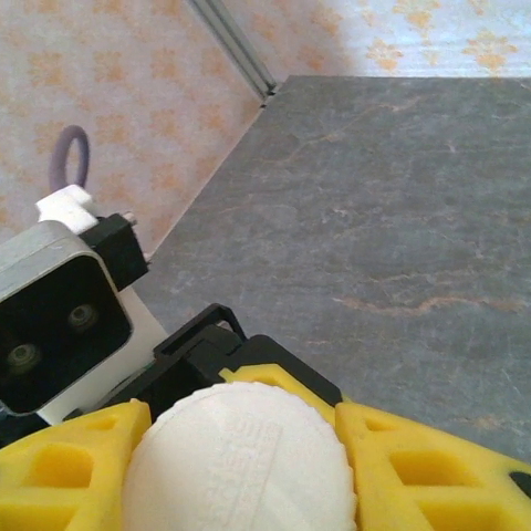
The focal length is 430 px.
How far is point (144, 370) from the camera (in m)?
0.165
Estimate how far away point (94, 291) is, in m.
0.120
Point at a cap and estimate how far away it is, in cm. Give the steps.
Location: (237, 459)
Edge pixels: (133, 456), (346, 456)
Span in the image = 346 - 133 = 213 px
Real span ≈ 3.7 cm
Depth = focal length · real span / span in the image = 430 · 3.7 / 213 = 7.5 cm
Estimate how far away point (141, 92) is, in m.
0.711
